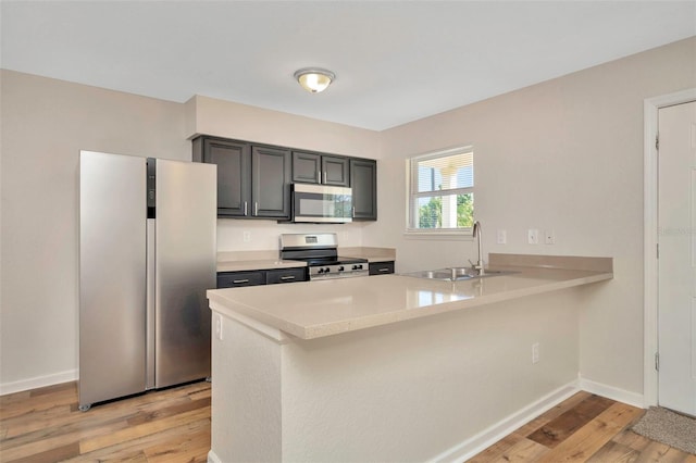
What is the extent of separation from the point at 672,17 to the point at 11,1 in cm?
364

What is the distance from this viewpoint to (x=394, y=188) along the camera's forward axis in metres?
4.64

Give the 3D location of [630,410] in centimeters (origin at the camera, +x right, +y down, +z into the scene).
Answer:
(188, 119, 262)

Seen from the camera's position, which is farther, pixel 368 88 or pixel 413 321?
pixel 368 88

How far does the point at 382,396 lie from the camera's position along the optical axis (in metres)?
1.76

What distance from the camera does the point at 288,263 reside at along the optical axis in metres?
3.79

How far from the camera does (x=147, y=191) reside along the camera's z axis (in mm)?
2965

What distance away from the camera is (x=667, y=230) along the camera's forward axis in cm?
259

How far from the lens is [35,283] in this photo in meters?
3.09

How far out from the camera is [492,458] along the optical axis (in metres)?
2.08

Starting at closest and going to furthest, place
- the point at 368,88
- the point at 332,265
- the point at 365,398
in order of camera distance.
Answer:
the point at 365,398 → the point at 368,88 → the point at 332,265

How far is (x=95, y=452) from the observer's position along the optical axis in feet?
7.08

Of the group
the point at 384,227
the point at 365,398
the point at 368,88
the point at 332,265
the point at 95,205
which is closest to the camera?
the point at 365,398

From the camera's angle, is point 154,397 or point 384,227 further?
point 384,227

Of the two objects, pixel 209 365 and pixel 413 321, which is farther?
pixel 209 365

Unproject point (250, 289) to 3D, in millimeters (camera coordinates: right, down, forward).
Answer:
(-490, 293, 1982)

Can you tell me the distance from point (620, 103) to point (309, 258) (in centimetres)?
311

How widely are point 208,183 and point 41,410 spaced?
1946 mm

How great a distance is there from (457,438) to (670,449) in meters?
1.19

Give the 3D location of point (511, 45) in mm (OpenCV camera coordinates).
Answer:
(1065, -1214, 2564)

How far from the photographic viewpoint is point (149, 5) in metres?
2.13

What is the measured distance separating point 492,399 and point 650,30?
240cm

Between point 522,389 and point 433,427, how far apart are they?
859 mm
